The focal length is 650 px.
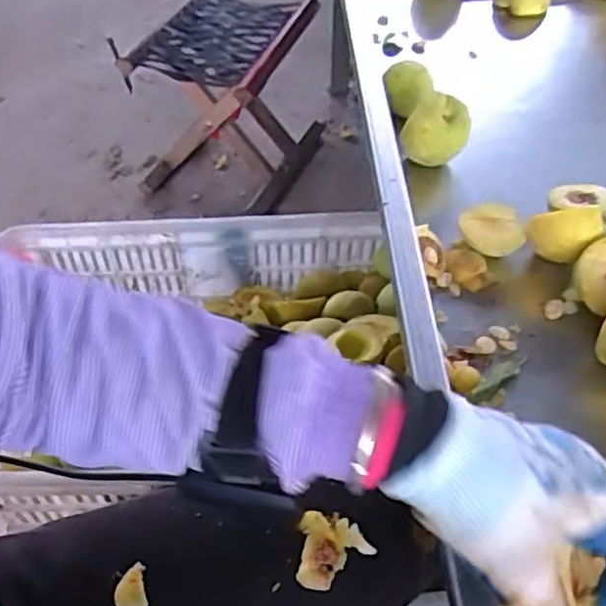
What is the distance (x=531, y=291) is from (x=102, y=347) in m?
0.363

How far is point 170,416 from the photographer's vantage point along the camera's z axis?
0.276 m

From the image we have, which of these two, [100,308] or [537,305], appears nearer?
[100,308]

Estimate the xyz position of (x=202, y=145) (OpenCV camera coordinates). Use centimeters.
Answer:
(-18.9, -26.9, 126.0)

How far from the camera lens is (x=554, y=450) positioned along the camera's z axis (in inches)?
11.03

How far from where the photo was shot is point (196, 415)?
276mm

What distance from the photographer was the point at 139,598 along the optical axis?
355 millimetres

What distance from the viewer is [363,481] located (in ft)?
0.935

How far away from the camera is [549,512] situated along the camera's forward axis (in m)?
0.263

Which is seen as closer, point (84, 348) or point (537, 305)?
point (84, 348)

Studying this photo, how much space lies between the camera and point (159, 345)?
281mm

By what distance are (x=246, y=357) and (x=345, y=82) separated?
1175 mm

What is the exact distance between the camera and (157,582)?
366 mm

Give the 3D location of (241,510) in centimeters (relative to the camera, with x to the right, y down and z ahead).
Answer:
(-3.9, 13.1, 38.9)

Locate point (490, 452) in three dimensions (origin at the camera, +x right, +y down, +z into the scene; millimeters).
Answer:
(77, 64, 268)

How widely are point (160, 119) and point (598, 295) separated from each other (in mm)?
1062

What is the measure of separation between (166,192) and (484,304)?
870 mm

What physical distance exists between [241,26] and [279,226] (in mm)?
525

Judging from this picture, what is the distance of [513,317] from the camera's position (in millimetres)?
506

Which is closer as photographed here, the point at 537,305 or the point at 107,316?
the point at 107,316

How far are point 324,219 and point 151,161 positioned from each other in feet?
2.191
